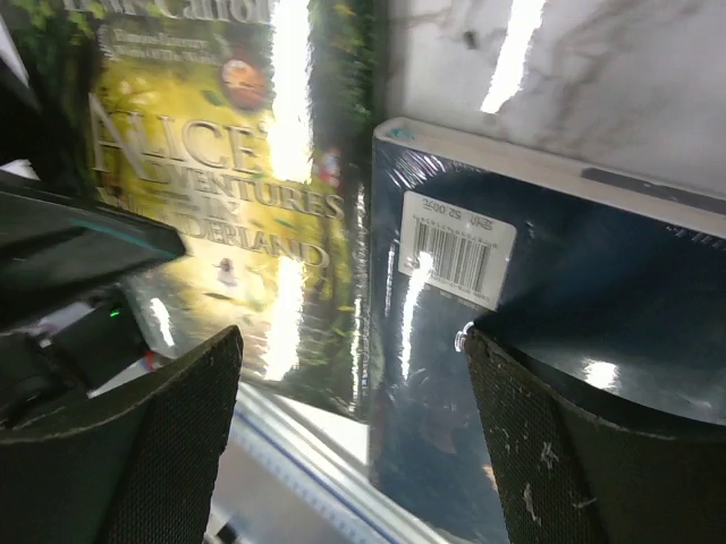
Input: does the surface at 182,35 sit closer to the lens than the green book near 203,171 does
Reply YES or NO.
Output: YES.
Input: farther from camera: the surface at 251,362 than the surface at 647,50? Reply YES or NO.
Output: YES.
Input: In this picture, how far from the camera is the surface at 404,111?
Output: Approximately 13.8cm.
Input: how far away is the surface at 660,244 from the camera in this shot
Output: Approximately 9.7cm.
